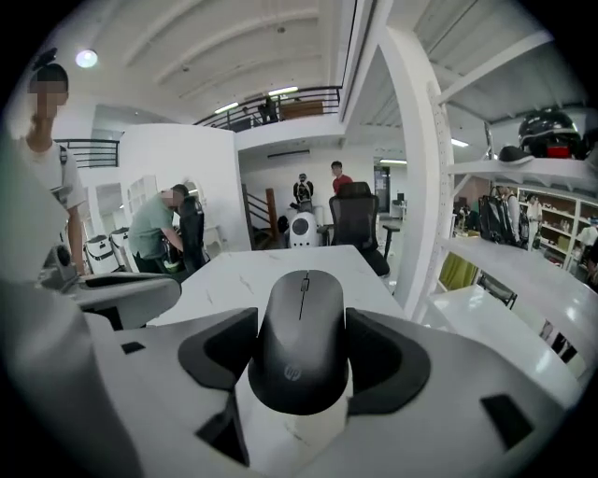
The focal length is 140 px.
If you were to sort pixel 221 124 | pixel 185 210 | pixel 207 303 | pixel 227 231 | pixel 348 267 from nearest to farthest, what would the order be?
pixel 207 303, pixel 348 267, pixel 185 210, pixel 227 231, pixel 221 124

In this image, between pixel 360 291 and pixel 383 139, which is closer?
pixel 360 291

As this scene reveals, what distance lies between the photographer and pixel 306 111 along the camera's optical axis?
2660 mm

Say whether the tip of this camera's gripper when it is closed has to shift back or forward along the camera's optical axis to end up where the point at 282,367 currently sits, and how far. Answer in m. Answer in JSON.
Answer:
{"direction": "back", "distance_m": 0.039}

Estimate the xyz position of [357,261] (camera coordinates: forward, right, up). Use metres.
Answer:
(0.502, 0.215, -0.081)

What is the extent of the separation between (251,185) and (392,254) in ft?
14.334

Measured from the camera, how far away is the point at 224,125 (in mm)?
2975

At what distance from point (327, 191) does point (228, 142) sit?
3.162 metres

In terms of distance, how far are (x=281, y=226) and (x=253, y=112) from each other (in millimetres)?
3380

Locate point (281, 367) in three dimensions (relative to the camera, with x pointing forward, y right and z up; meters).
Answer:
(0.068, -0.011, -0.077)

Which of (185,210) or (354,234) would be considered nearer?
(185,210)

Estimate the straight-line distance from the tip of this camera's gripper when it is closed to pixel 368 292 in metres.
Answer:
0.309

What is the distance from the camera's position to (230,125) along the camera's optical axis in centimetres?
290.3

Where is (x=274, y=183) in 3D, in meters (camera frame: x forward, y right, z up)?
(4.283, -0.820, 1.818)

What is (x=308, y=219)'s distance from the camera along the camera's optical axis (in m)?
1.428

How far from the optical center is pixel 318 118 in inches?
99.23

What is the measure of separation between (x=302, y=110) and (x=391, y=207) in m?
4.776

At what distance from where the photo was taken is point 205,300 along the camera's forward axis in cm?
35.9

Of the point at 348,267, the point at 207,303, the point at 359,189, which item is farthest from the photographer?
the point at 359,189

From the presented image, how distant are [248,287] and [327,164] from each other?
4.394m

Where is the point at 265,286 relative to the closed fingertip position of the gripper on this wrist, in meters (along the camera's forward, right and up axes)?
(0.313, -0.099, -0.089)

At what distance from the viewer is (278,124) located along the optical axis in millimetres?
2654

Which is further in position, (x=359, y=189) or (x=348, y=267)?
(x=359, y=189)

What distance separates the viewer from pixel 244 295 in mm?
379

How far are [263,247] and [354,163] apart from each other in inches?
142.00

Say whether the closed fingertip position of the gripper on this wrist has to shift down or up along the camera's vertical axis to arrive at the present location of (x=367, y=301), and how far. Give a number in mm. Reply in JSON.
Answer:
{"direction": "down", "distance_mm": 96}

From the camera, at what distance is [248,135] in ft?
9.243
